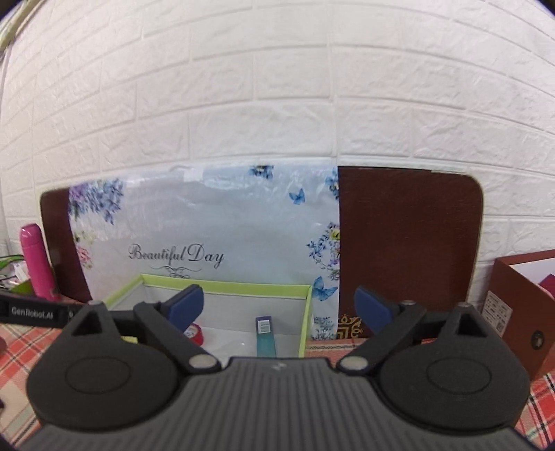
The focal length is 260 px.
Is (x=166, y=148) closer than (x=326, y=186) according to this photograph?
No

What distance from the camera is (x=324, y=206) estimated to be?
0.302m

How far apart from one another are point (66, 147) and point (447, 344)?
23.50 inches

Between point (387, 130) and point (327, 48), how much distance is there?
13.1cm

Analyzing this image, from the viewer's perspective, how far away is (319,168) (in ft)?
0.975

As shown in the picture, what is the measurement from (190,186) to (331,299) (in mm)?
238

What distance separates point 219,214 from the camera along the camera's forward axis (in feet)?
1.063

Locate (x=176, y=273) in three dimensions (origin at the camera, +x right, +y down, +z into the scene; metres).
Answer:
(-0.151, 0.073, 0.360)

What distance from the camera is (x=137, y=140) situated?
13.45 inches

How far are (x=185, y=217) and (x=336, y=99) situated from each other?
0.249 m

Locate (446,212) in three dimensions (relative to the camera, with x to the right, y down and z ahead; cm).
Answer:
(21.5, -1.5, 27.9)

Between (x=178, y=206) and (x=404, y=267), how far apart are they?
30.9 cm

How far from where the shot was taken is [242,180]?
310 mm

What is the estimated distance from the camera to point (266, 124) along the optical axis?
1.017 ft

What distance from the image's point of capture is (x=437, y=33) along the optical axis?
0.233m

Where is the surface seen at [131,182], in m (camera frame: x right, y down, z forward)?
(-0.216, -0.063, 0.336)

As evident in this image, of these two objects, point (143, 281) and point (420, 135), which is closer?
point (420, 135)

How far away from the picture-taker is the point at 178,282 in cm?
35.7

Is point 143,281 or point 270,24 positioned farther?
point 143,281

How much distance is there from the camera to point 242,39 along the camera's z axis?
0.926 feet

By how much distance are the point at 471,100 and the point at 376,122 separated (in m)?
0.157
